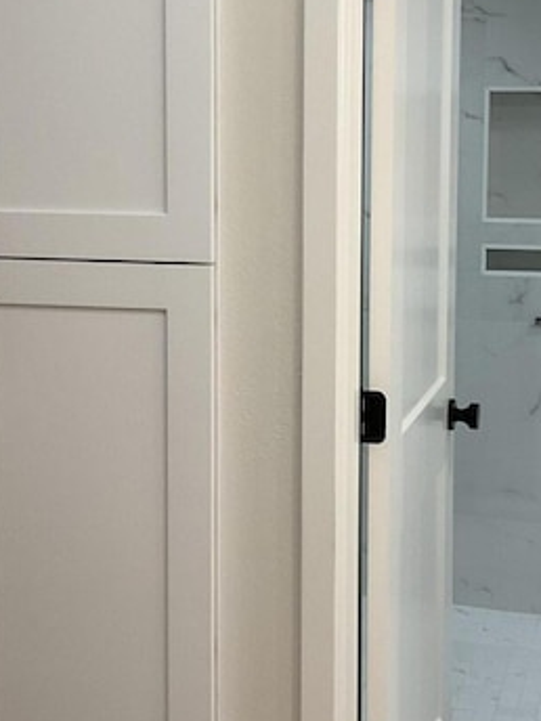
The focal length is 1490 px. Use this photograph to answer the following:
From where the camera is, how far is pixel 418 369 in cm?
279

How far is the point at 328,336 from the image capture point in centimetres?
233

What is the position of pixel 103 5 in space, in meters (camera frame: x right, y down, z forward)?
(-0.26, -0.56, 2.32)

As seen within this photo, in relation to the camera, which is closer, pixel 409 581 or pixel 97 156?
pixel 97 156

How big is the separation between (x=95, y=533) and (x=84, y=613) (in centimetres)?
14

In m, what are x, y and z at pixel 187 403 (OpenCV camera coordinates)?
(-0.13, 0.07, 2.39)

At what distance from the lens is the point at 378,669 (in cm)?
256

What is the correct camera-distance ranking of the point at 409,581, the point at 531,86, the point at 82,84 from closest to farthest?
the point at 82,84
the point at 409,581
the point at 531,86

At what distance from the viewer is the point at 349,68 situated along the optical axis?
7.51 ft

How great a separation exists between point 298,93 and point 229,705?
1.00 m

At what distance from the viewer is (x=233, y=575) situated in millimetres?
2443

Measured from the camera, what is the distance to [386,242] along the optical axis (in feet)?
8.10

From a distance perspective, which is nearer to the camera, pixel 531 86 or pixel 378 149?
pixel 378 149

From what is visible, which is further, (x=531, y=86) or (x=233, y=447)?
(x=531, y=86)

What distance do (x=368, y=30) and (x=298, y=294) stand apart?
458 millimetres

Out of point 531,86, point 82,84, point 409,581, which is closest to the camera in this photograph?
point 82,84

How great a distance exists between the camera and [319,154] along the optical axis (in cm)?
228

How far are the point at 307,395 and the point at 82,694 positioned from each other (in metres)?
0.65

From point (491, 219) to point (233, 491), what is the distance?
2401 mm

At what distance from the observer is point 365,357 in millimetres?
2489

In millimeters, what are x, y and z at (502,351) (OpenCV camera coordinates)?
(721, -31, 4640)

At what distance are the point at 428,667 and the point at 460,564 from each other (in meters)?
1.75

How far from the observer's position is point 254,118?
91.0 inches
